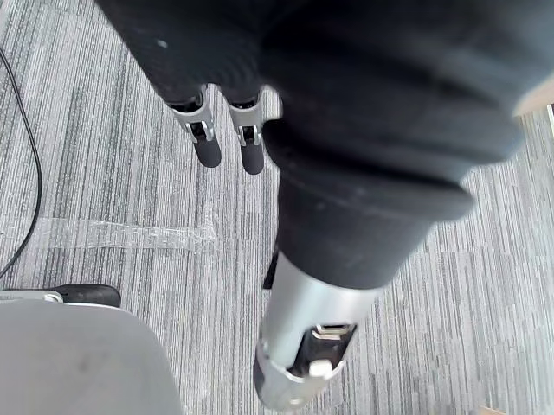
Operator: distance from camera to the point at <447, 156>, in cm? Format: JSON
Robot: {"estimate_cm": 4.9}
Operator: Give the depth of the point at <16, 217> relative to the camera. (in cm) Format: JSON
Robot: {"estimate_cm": 47.0}
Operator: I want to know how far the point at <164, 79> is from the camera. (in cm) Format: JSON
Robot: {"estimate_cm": 7.7}
